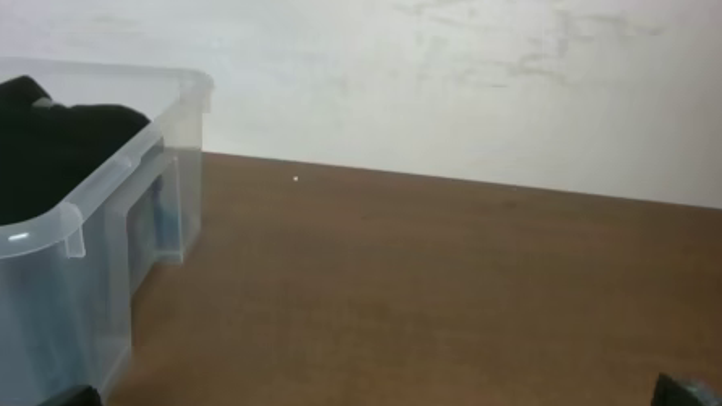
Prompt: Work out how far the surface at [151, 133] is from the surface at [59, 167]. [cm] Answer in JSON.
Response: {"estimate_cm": 5.7}

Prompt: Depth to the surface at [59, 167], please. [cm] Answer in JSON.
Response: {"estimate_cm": 30.2}

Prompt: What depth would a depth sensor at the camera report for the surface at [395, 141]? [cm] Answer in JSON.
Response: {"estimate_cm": 61.5}

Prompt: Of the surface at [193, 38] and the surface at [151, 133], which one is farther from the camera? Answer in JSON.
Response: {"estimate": "surface at [193, 38]"}

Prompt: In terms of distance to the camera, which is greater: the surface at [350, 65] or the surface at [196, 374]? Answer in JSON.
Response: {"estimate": "surface at [350, 65]"}

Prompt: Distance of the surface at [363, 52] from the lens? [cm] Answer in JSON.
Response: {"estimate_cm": 57.5}

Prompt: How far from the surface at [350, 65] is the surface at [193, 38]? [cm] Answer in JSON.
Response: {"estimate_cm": 17.8}

